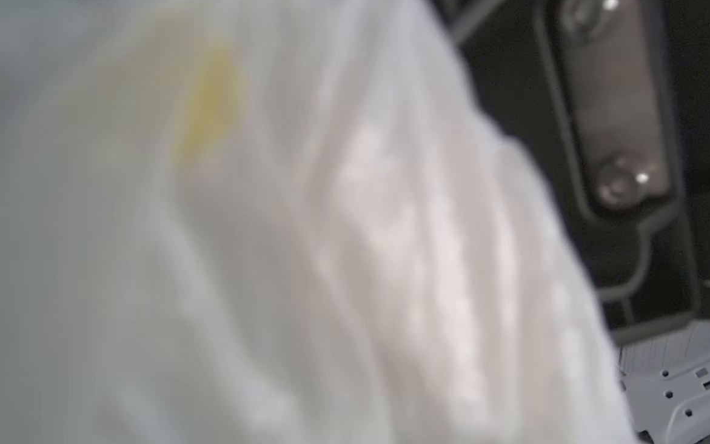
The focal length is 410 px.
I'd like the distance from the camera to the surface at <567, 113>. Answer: 54 mm
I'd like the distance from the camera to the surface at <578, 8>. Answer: 51 mm
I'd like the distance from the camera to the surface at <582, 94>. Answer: 55 mm
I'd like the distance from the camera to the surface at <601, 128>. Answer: 55 mm
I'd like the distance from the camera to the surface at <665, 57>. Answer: 53 mm
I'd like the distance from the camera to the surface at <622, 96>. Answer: 53 mm
